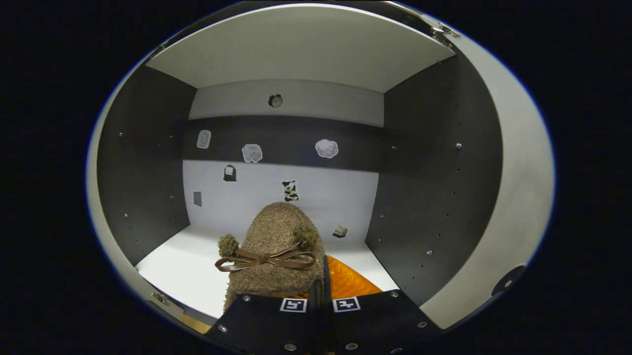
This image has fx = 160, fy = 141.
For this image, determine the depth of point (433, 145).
0.169 m

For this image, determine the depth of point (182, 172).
0.298 m

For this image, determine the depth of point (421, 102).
0.178 m

